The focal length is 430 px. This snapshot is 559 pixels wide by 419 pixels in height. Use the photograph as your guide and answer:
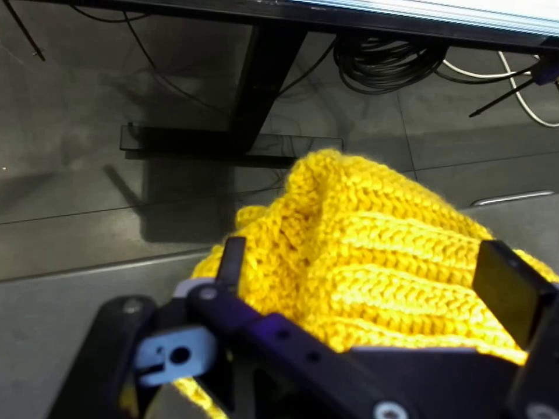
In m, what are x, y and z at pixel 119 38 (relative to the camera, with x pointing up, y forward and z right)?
(0.460, 1.156, -0.431)

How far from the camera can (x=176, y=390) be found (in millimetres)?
215

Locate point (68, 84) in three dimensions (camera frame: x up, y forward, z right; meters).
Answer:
(0.324, 1.112, -0.544)

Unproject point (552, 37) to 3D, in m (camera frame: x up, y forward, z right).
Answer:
(0.157, 0.387, 0.250)

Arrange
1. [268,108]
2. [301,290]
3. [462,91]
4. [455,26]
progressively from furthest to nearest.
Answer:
[462,91] → [268,108] → [455,26] → [301,290]

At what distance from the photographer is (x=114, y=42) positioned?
45.35 inches

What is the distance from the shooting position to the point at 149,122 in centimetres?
112.7

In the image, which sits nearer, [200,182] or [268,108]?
[268,108]

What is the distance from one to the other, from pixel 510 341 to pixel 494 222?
0.276 feet

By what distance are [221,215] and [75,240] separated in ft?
1.170

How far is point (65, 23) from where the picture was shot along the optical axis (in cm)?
113.9

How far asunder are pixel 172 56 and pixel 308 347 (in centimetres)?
121.2

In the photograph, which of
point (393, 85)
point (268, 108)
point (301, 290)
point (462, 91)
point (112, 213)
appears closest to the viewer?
point (301, 290)

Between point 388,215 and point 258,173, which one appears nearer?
point 388,215

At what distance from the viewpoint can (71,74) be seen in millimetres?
1118

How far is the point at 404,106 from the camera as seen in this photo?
4.028 feet

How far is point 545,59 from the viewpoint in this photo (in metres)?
0.452

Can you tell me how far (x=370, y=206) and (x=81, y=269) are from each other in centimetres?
14.8

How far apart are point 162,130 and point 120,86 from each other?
0.187 m

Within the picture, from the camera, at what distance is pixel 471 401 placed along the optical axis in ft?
0.266

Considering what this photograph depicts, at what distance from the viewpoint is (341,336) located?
6.76 inches

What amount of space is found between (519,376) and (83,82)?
4.047 ft

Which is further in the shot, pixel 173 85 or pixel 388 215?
pixel 173 85
